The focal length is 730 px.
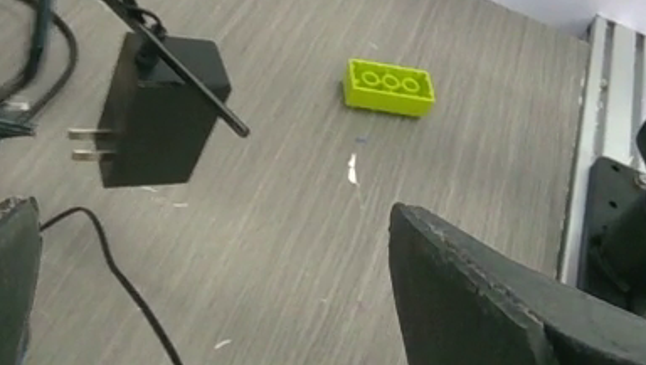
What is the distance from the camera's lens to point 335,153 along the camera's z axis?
1.710 ft

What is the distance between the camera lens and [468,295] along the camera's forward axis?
4.20 inches

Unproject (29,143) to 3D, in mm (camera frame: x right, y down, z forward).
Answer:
(-188, -24, 445)

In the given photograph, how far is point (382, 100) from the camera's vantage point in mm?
550

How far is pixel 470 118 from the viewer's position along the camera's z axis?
0.589 meters

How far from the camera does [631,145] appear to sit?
622 millimetres

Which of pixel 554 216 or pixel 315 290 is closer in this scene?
pixel 315 290

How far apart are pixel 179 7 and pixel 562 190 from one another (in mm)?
326

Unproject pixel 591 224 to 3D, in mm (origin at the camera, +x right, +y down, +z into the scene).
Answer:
(184, 28, 536)

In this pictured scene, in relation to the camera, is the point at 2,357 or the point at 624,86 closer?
the point at 2,357

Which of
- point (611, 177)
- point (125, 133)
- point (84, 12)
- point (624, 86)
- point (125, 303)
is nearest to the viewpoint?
point (125, 133)

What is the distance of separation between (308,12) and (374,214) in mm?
210

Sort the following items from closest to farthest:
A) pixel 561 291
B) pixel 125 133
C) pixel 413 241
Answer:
1. pixel 561 291
2. pixel 413 241
3. pixel 125 133

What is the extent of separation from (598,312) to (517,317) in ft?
0.036

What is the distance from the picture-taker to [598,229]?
1.752 feet

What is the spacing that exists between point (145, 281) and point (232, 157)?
0.375 feet

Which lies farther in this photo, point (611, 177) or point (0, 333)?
point (611, 177)

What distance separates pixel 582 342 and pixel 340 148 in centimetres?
44.8

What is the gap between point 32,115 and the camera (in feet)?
1.503

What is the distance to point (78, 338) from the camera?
1.245 ft

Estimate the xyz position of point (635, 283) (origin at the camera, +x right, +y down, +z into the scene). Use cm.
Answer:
(19.6, 6.3, 49.8)

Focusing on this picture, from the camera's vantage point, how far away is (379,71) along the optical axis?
1.832ft

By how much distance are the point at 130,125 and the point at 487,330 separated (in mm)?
227
